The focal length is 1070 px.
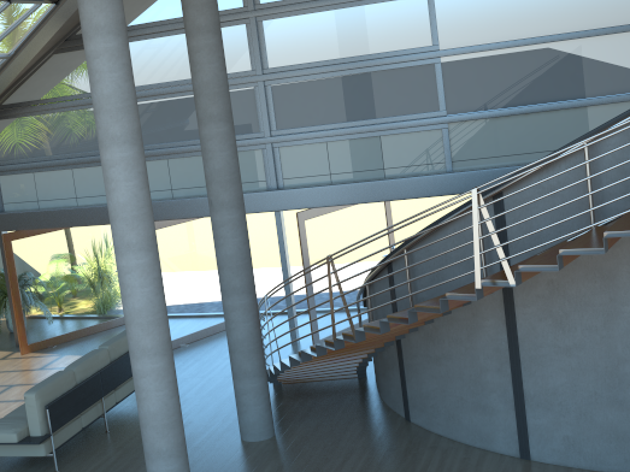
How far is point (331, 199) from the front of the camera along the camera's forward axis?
48.4 feet

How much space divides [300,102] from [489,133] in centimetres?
260

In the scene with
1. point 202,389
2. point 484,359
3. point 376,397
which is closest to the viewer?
point 484,359

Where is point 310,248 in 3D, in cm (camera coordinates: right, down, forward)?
(-7, 17, 1489)

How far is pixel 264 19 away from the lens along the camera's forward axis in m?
14.8

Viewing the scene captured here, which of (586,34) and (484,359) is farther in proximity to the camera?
(586,34)

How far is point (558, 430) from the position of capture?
1002cm

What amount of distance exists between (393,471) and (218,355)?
5.46 meters

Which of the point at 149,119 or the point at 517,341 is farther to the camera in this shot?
the point at 149,119

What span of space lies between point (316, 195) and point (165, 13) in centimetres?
345

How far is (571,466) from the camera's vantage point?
10011 millimetres

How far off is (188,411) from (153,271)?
4.24 metres

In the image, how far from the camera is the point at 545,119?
14.4 meters

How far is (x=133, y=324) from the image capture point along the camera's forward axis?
9116 millimetres

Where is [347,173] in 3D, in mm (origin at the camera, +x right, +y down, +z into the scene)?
(444, -865, 14952)

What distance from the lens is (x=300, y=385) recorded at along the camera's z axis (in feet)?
44.1

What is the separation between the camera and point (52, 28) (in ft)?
48.4

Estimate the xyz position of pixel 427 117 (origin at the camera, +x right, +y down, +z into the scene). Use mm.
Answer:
(1498, -1602, 14563)

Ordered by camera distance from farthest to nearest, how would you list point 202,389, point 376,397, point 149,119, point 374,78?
1. point 149,119
2. point 374,78
3. point 202,389
4. point 376,397

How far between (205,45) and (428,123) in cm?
450

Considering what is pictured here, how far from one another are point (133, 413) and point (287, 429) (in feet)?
7.40

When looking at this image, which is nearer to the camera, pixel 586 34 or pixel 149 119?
pixel 586 34

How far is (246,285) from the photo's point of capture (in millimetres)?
11362
